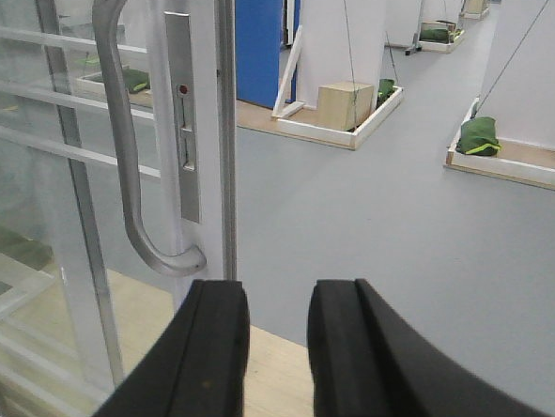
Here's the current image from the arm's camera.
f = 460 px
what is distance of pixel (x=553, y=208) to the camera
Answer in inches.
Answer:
Looks like 86.3 in.
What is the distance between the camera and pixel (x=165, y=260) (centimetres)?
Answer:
Pixel (x=165, y=260) sits about 49.9 cm away.
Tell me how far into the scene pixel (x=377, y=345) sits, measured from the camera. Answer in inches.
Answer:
The camera is 3.6 in from pixel (x=377, y=345).
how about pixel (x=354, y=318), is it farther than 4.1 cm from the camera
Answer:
yes
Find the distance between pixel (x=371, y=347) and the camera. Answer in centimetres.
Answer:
Roughly 9.3 cm from the viewpoint.
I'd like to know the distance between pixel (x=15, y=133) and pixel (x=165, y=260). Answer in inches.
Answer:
They're about 12.0 in apart.
